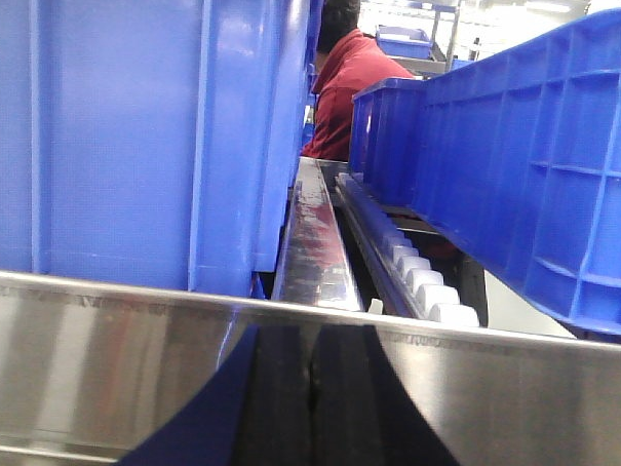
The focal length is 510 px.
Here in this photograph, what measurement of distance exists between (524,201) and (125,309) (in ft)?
0.840

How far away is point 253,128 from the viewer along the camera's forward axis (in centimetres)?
22.3

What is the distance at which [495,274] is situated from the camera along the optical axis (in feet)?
1.168

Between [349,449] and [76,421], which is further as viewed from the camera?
[76,421]

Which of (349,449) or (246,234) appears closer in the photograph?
(349,449)

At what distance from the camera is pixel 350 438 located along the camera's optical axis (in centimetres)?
7.6

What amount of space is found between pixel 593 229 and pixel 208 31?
8.30 inches

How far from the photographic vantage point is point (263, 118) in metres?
0.220

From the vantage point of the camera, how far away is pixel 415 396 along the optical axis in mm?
218

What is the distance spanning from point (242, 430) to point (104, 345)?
0.546ft

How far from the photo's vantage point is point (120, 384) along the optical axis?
0.729 ft

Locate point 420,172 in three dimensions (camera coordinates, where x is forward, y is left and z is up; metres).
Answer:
(0.610, -0.131, 0.072)

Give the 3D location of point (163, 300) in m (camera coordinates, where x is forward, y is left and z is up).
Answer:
(0.220, 0.063, -0.029)

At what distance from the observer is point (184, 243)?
0.743ft

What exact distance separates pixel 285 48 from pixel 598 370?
196 millimetres

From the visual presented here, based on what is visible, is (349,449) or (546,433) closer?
(349,449)

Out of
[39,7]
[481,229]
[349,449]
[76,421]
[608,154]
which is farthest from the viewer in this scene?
[481,229]

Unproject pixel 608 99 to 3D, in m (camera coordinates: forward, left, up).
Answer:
(0.266, -0.153, 0.069)

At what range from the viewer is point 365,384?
89 mm

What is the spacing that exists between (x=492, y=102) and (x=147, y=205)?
0.274 metres

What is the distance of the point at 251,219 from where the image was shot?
0.234 meters

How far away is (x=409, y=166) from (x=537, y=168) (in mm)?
303

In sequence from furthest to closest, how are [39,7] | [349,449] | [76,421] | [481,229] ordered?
[481,229] > [76,421] > [39,7] > [349,449]
